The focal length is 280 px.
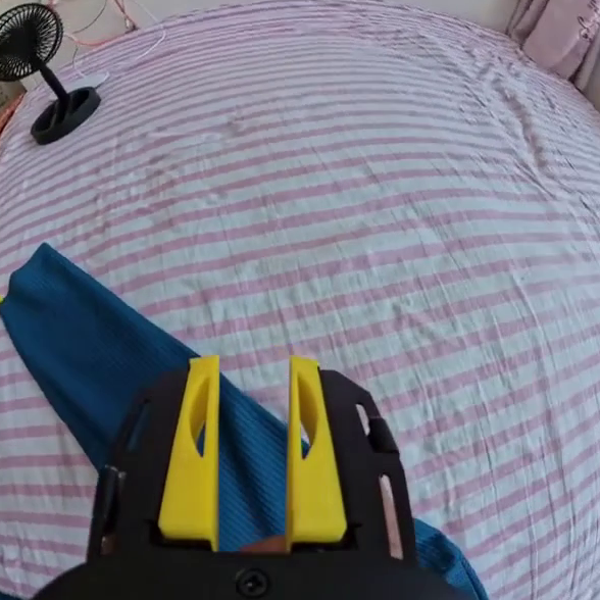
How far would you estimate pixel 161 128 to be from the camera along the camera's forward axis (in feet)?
1.157

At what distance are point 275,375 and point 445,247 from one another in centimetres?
21.6

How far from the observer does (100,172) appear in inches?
12.78

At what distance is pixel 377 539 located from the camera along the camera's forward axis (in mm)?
50

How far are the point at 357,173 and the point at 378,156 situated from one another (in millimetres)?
46

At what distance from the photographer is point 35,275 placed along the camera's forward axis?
25.8cm

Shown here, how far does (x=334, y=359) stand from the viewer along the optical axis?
235mm

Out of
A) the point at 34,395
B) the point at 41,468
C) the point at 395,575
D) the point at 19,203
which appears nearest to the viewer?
the point at 395,575

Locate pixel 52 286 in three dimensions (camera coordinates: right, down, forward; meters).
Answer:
(-0.280, -0.031, 0.252)

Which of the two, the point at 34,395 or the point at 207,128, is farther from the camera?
the point at 207,128

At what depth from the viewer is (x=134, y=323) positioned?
0.763ft

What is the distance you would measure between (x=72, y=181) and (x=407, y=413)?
0.512 meters

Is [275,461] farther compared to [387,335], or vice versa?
[387,335]

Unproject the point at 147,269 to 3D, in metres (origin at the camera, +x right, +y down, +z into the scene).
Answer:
(-0.150, -0.035, 0.261)

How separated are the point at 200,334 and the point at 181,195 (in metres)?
0.168

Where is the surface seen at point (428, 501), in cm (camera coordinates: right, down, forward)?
(11.7, 16.1, 19.1)

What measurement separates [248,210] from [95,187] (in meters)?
0.228

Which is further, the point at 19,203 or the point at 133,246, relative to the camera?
the point at 19,203

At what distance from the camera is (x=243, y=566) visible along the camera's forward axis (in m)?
0.036

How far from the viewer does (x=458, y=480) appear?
198 millimetres

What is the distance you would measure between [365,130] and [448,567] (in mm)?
479

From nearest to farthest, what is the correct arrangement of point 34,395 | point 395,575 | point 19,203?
1. point 395,575
2. point 34,395
3. point 19,203

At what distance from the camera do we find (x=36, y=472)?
0.171m
